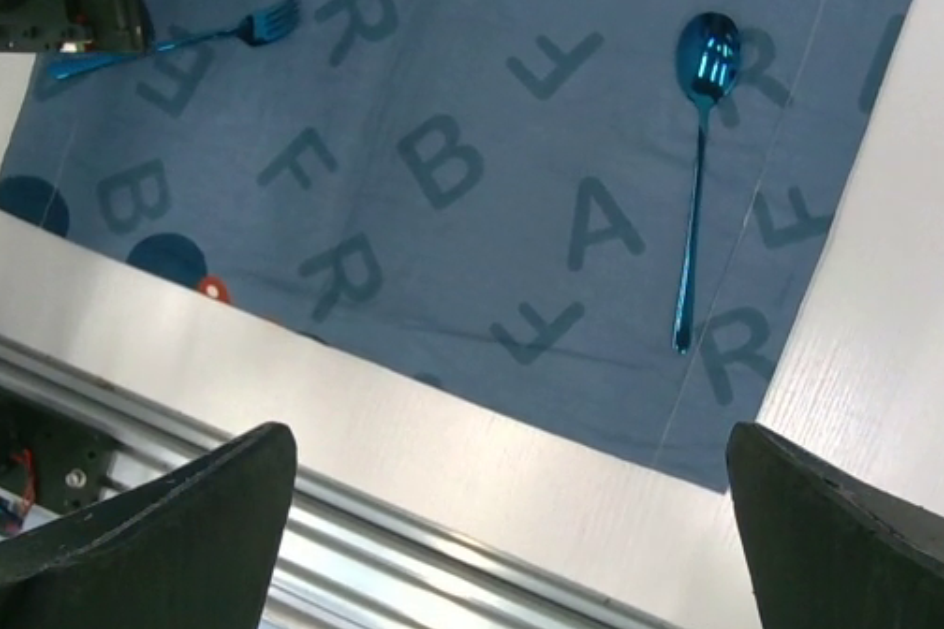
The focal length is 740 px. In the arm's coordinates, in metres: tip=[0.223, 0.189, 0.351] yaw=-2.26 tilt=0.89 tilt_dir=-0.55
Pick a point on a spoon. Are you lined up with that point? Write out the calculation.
Spoon: at (707, 45)
Where the gripper would land if lowered vertically: (601, 366)
Gap right in the image ≈ 0.065 m
Gap up in the image ≈ 0.195 m
Image right, in the arm's axes = (cos(yaw), sin(yaw)) = (cos(-2.26), sin(-2.26)) = (-0.636, -0.772)
Image up, in the arm's axes = (-sin(yaw), cos(yaw)) = (0.772, -0.636)
Move = gap right * image right + gap up * image up = 0.065 * (-0.636, -0.772) + 0.195 * (0.772, -0.636) = (0.109, -0.174) m
Target = tip + move = (0.223, 0.189) + (0.109, -0.174) = (0.332, 0.015) m
Distance to move = sqrt(0.109^2 + (-0.174)^2) = 0.205 m
Lined up (within 0.02 m)? 0.205 >= 0.02, so no
